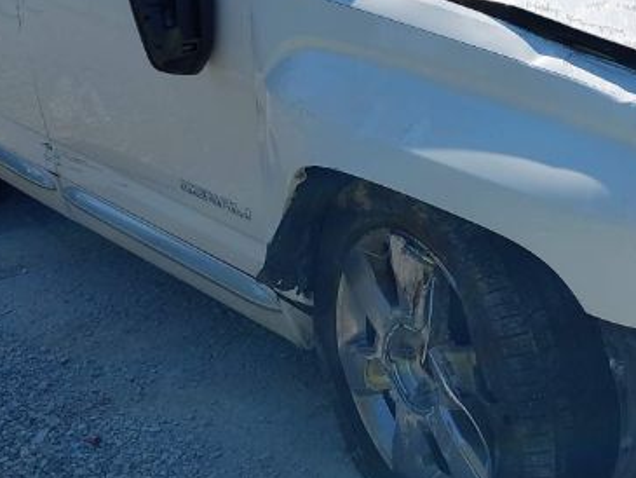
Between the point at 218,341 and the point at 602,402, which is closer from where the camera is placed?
the point at 602,402

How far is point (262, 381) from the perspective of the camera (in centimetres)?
392

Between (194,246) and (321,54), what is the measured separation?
2.84 feet

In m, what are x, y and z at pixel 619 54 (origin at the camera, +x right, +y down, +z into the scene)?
(0.56, -0.34, 2.43)

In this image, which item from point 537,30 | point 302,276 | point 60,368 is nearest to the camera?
point 537,30

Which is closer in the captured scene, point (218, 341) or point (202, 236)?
point (202, 236)

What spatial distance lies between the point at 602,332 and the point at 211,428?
4.70 feet

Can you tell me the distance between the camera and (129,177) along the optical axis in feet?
12.5

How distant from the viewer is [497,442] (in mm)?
2725

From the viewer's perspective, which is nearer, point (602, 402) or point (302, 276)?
point (602, 402)

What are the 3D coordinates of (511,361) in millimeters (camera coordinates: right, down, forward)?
(379, 239, 2598)

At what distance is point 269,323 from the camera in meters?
3.40

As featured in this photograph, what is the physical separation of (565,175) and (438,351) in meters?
0.63

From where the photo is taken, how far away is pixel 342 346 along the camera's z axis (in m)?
3.13

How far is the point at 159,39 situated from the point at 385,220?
2.63 feet

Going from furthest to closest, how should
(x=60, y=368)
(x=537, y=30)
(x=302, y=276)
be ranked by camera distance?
(x=60, y=368)
(x=302, y=276)
(x=537, y=30)

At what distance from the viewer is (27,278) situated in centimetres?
482

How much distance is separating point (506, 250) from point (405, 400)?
1.85 feet

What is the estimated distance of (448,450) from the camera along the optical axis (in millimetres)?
2950

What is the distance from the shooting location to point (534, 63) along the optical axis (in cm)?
248

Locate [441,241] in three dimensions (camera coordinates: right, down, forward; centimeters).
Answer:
(25, 0, 267)

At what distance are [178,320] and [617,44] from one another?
2259 millimetres

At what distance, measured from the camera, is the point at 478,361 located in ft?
8.86
